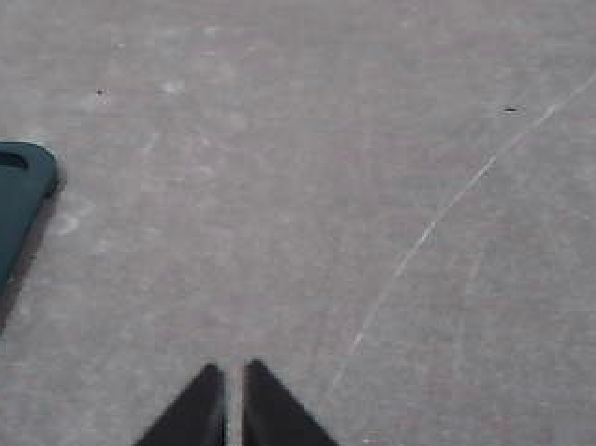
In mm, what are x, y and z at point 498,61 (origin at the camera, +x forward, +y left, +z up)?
(510, -120, 97)

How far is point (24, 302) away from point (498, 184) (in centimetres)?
22.0

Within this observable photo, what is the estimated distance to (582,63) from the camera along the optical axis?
515mm

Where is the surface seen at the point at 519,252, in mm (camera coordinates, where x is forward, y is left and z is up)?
(354, -91, -12)

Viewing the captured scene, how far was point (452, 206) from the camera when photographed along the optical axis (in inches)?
14.90

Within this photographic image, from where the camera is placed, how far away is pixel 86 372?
0.918 ft

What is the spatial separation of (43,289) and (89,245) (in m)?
0.032

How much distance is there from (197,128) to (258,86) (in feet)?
0.197

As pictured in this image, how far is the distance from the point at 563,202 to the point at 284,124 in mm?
139

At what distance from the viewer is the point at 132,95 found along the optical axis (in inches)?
17.60

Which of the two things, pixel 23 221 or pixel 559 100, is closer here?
pixel 23 221

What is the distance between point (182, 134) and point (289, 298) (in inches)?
5.22

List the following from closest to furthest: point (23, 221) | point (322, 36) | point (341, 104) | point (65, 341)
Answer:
point (65, 341), point (23, 221), point (341, 104), point (322, 36)

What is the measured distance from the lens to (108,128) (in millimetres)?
415

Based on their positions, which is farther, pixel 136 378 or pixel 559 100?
pixel 559 100

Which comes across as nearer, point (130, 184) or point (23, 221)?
point (23, 221)

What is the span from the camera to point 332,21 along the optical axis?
0.549 meters

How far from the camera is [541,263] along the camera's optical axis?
0.348m

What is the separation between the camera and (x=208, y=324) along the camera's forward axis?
30.4 centimetres

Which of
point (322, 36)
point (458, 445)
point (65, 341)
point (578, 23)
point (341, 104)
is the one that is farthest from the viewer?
point (578, 23)

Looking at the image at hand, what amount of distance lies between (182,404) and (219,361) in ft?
0.606

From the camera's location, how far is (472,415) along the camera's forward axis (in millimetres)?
279

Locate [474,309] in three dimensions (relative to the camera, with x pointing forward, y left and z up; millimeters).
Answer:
(322, -66, -33)
